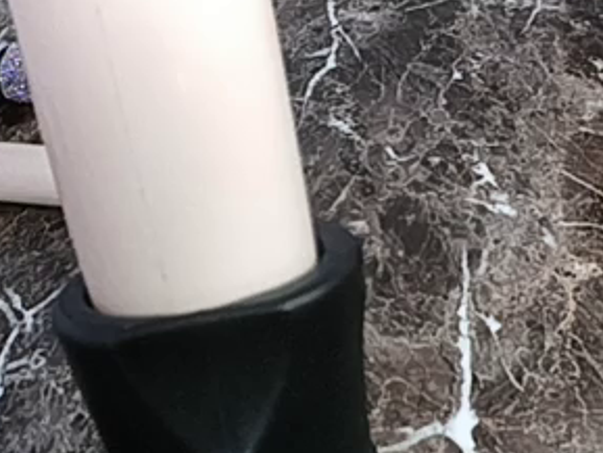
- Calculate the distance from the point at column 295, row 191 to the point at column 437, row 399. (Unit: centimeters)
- Approximately 23.7cm.
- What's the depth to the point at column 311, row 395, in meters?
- I'd estimate 0.081m.
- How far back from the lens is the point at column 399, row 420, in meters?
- It's 0.296m away.
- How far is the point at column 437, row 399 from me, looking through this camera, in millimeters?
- Estimated at 302mm.
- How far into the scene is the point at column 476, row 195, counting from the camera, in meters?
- It's 0.387m away.
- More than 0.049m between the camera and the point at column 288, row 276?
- yep
